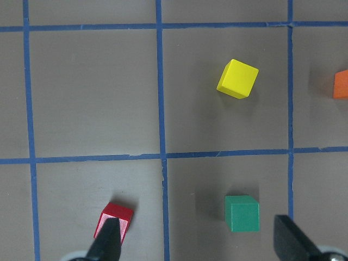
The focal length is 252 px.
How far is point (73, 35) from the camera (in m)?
0.461
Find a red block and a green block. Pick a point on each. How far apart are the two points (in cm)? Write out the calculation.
Red block: at (120, 210), depth ≈ 45.9 cm
Green block: at (242, 213), depth ≈ 43.1 cm
Offset across the image ≈ 21.4 cm
Depth offset = 45.9 - 43.1 = 2.8 cm
Distance = √(offset across the image² + depth offset²) = √(21.4² + 2.8²) = 21.6 cm
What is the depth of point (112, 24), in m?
0.462
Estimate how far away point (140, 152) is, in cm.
47.1
